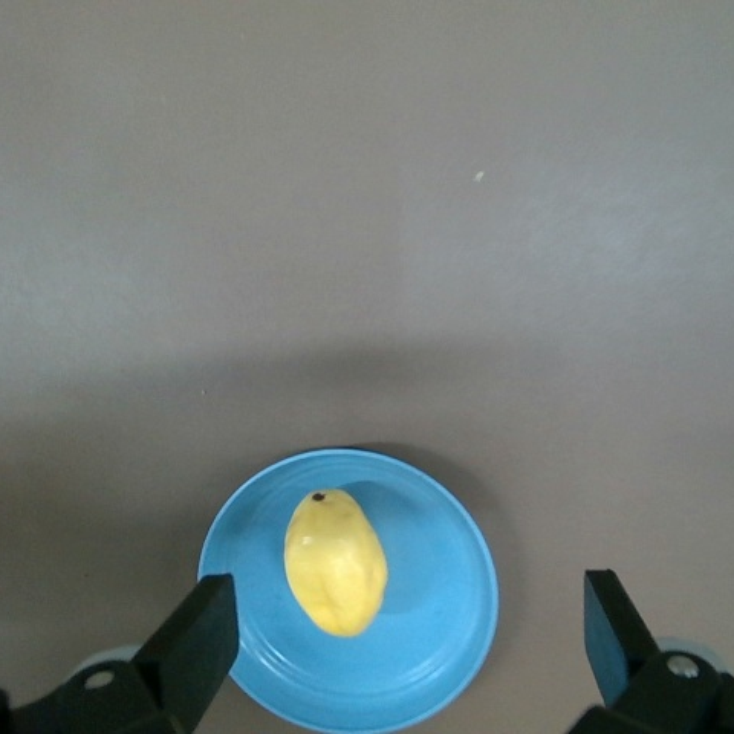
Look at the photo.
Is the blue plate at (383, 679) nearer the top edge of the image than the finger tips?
no

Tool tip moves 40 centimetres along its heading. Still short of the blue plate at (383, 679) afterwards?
no

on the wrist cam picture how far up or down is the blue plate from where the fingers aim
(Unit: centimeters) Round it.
down: 18 centimetres

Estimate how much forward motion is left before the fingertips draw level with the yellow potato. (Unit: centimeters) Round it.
18 centimetres

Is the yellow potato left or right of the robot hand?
left

